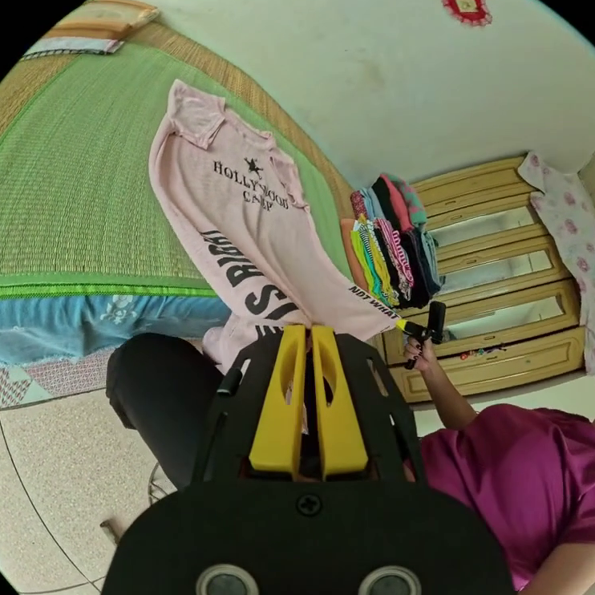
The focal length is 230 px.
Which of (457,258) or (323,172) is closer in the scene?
(323,172)

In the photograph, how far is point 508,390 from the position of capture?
60.27 inches

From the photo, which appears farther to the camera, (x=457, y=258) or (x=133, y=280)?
(x=457, y=258)

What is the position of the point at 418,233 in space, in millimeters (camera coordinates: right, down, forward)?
(978, -551, 1673)

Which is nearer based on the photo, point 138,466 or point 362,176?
point 138,466

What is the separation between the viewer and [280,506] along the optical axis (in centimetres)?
4.0

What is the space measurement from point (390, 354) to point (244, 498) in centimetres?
255.5

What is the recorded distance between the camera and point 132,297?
0.34 m

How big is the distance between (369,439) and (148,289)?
0.42 meters

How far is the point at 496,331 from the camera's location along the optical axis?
1.68m

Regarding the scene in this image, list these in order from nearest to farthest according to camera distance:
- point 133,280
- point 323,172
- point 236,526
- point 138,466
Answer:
point 236,526, point 133,280, point 138,466, point 323,172

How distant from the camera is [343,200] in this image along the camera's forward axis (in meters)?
1.79

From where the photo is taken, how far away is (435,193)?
83.30 inches

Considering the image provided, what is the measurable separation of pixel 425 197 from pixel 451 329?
1.48m

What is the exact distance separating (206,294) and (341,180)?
1906mm

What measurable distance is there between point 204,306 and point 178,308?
6.0 cm

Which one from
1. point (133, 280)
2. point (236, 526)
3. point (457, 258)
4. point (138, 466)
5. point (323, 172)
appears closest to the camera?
point (236, 526)

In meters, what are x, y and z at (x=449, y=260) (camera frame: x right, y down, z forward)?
(1.575, -0.444, 2.051)

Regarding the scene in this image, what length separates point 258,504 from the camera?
1.57 inches

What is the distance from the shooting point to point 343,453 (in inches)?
2.28

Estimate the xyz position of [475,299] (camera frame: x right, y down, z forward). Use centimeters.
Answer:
(181.4, -4.8, 188.2)

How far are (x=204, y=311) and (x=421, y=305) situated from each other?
170.9 cm

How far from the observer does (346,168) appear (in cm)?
199.4
